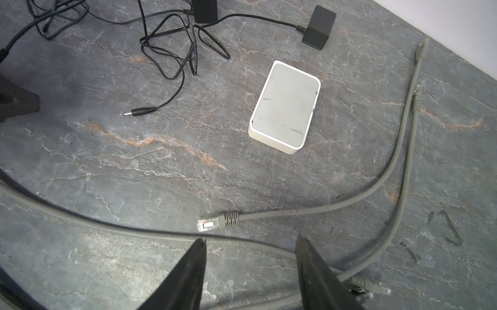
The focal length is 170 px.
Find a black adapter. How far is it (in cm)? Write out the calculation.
Pixel: (318, 31)
Opposite edges: (308, 23), (330, 32)
Apparent size = √((330 - 308)² + (32 - 23)²) = 24 px
Actual size ≈ 3.4 cm
Depth = focal length × actual size / apparent size = 170 × 3.4 / 24 = 24.1 cm
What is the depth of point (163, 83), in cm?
23.1
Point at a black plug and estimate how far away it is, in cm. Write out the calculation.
Pixel: (140, 111)
Opposite edges: (123, 114), (156, 108)
Apparent size = √((156 - 123)² + (114 - 108)²) = 34 px
Actual size ≈ 4.0 cm
Depth = focal length × actual size / apparent size = 170 × 4.0 / 34 = 20.0 cm
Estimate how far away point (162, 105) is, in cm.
22.1
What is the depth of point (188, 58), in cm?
23.9
